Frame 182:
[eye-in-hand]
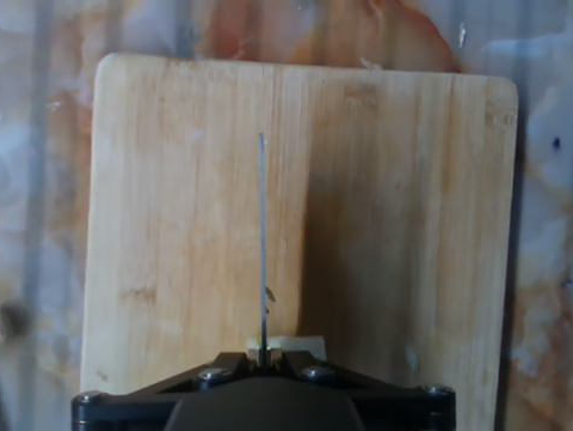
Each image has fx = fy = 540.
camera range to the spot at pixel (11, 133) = 0.307 m
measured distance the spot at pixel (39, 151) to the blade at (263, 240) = 0.139 m
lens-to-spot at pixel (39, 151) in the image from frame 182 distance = 0.308 m
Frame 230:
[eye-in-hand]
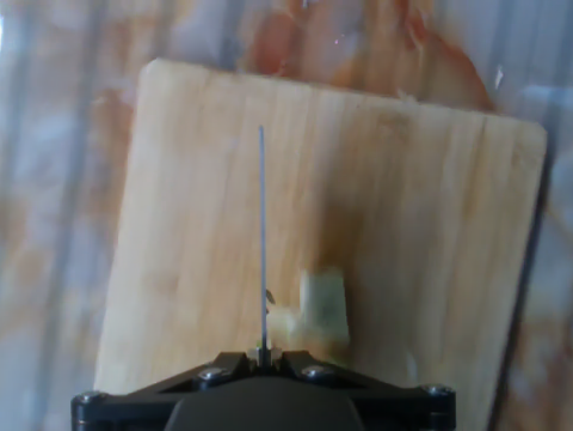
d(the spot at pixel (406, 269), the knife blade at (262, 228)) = 0.088 m
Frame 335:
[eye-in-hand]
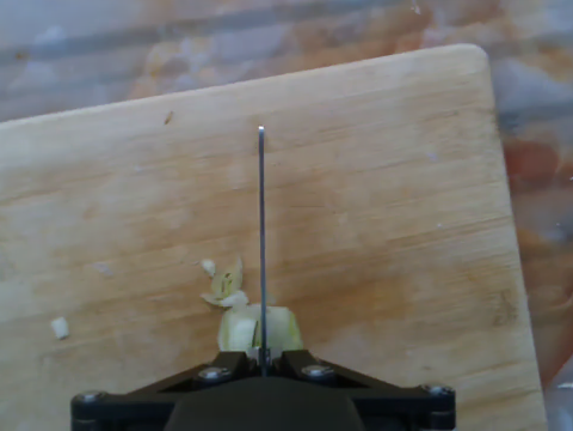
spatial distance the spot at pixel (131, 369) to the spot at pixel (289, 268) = 0.083 m
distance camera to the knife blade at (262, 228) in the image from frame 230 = 0.313 m
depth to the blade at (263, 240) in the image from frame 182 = 0.299 m
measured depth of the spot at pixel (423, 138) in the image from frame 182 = 0.305 m
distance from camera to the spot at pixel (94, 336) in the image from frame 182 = 0.297 m
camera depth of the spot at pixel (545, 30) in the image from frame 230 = 0.326 m
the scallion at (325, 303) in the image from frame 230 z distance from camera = 0.318 m
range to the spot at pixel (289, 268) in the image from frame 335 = 0.248 m
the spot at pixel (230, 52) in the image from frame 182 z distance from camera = 0.312 m
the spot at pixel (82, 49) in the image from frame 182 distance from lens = 0.307 m
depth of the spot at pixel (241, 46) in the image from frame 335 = 0.276 m
